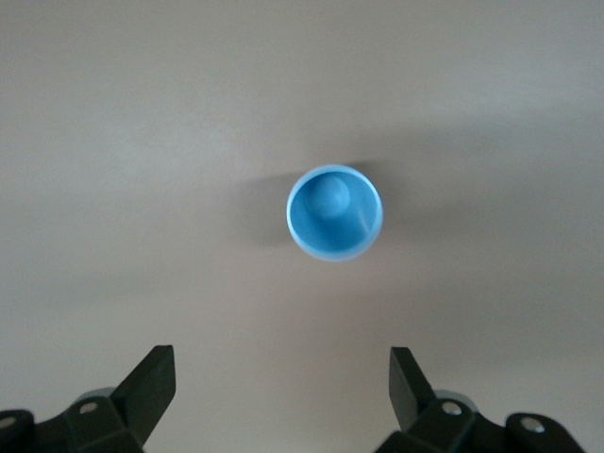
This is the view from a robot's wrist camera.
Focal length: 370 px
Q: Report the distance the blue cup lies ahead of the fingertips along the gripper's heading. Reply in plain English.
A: Approximately 24.3 cm.
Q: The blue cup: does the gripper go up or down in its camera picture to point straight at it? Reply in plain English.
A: Looks like up.
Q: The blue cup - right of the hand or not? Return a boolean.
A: True
